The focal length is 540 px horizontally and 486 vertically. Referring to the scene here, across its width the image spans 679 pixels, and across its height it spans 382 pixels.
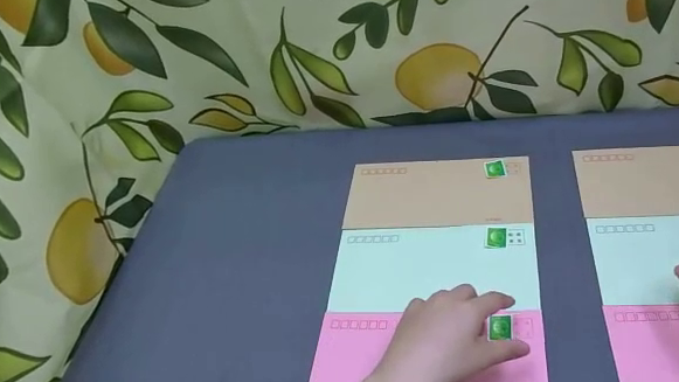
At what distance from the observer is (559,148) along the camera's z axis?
636 millimetres

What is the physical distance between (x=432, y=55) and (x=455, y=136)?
142 millimetres

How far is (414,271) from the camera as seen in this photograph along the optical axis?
1.947 feet

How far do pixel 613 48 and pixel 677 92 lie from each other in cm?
13.1

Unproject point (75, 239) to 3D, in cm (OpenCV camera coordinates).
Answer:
(-26.1, 5.1, 61.1)

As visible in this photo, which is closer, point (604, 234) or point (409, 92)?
point (604, 234)

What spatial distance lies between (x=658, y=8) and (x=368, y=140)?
15.92 inches

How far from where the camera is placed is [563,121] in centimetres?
67.0

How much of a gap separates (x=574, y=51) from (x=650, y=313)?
31.9 cm

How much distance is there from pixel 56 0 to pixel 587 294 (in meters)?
0.637

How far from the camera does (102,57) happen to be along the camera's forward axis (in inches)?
26.10

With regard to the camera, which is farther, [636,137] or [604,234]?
[636,137]

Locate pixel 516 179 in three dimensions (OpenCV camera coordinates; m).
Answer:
(0.213, -0.015, 0.626)

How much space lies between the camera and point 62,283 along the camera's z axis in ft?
1.944

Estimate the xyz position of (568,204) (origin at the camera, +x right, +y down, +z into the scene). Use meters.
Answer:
(0.260, 0.018, 0.584)

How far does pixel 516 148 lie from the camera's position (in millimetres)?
662

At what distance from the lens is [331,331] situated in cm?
57.3

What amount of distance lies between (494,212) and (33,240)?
0.457 m

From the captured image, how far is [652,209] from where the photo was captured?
0.553m

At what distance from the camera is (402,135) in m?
0.742
